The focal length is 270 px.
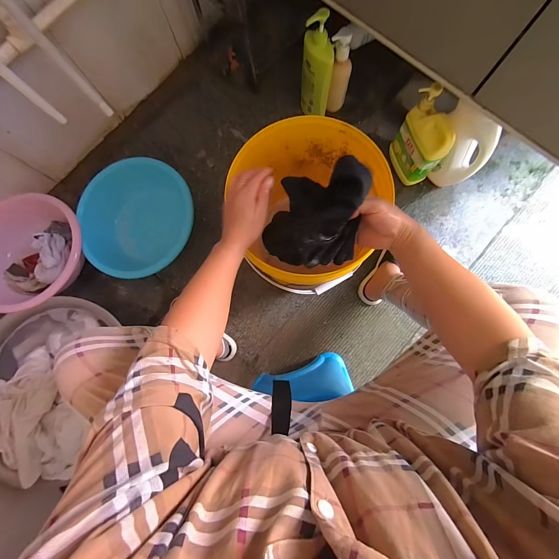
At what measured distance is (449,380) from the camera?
38.2cm

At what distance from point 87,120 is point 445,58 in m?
0.976

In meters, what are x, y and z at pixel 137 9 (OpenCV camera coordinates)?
(-0.382, -0.724, 0.731)

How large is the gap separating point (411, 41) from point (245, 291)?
29.70 inches

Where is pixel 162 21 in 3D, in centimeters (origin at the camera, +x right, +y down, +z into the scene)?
(-34.1, -75.3, 79.7)

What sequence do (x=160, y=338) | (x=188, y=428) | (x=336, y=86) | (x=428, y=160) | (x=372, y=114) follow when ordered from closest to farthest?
(x=188, y=428)
(x=160, y=338)
(x=428, y=160)
(x=336, y=86)
(x=372, y=114)

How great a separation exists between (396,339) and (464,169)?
1.644ft

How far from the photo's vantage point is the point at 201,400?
299mm

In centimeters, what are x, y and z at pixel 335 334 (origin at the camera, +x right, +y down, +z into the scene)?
(16.7, 16.5, 81.2)

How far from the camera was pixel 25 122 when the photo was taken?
2.306 ft

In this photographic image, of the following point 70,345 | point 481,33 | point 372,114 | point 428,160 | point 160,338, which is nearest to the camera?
point 160,338

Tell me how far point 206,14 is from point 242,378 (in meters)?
1.073

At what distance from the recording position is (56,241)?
2.566 feet

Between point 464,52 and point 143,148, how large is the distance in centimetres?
91.3

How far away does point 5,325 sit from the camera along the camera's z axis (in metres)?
0.726

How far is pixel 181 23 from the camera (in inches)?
32.50

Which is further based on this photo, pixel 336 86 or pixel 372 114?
pixel 372 114

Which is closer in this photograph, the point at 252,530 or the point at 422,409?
the point at 252,530

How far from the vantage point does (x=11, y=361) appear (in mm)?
746

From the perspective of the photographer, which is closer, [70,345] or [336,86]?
[70,345]

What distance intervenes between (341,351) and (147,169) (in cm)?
74.5

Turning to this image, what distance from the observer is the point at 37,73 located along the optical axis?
63.7 centimetres

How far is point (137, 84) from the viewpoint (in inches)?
34.65
